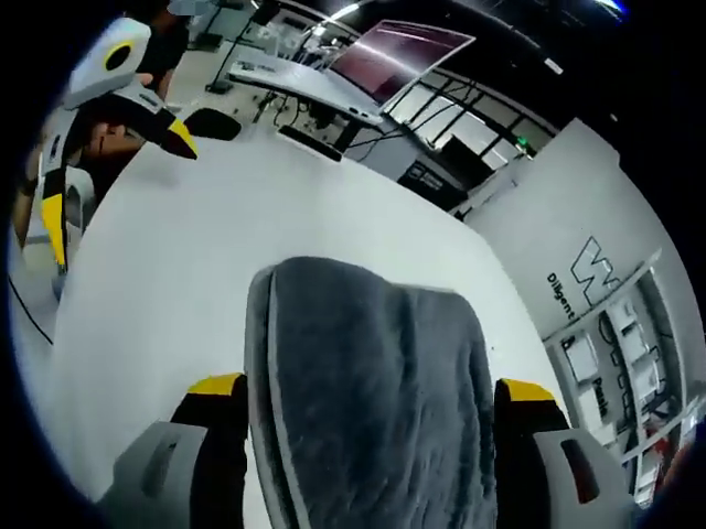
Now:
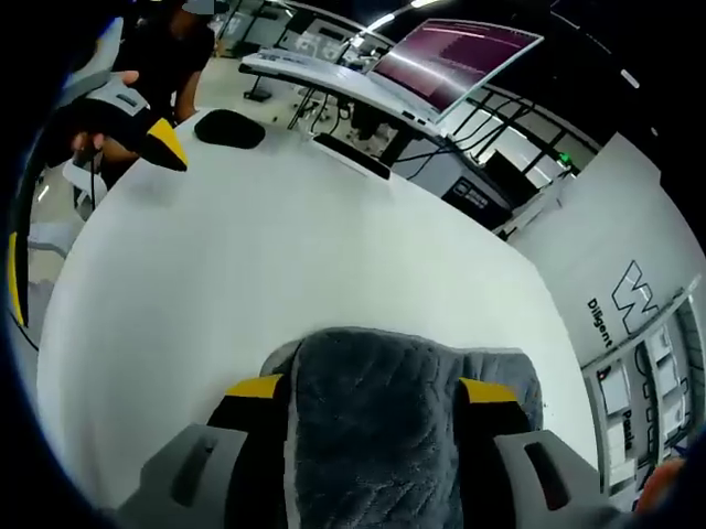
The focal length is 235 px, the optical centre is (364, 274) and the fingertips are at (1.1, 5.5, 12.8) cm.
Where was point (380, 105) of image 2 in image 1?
[331, 103]
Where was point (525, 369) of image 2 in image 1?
[463, 308]
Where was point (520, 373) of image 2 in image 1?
[457, 309]
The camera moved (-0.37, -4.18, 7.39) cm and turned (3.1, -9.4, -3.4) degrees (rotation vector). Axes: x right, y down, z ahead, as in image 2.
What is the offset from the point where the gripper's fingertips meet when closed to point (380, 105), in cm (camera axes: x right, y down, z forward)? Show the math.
Match in image 1: (331, 103)
Lens distortion: too large to triangulate
Estimated depth ≈ 21.5 cm
Right of the camera ≈ 1.8 cm
Down from the camera ≈ -19.2 cm
From the fingertips = (right, down, depth) - fingertips = (1.8, -19.2, 21.5) - (1.1, 5.5, 12.8) = (0.7, -24.7, 8.7) cm
If I closed now, would that point be between the fingertips? no
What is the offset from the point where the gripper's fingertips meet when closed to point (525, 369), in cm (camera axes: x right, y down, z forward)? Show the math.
Match in image 1: (463, 308)
Lens distortion: too large to triangulate
Estimated depth ≈ 22.9 cm
Right of the camera ≈ 20.5 cm
Down from the camera ≈ 12.1 cm
From the fingertips = (right, down, depth) - fingertips = (20.5, 12.1, 22.9) - (1.1, 5.5, 12.8) = (19.4, 6.6, 10.1) cm
If I closed now, would that point be between the fingertips? no
